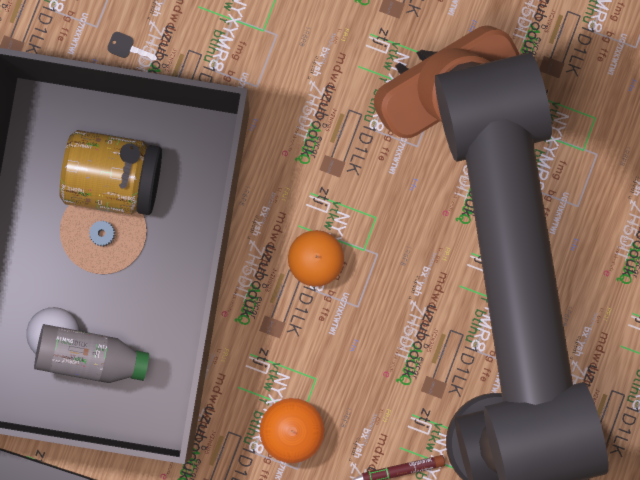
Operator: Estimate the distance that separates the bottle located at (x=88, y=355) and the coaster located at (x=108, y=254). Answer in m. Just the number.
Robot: 0.14
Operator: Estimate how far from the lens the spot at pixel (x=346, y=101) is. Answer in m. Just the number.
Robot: 2.22
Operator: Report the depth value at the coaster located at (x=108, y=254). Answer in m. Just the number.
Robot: 2.20
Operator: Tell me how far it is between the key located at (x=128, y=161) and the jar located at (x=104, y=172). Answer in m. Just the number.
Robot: 0.03
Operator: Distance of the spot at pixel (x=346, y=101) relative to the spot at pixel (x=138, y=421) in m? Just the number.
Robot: 0.41
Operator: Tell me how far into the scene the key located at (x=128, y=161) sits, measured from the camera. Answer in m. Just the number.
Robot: 2.12
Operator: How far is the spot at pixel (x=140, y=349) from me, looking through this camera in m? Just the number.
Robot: 2.20
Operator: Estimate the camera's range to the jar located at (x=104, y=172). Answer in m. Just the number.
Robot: 2.13
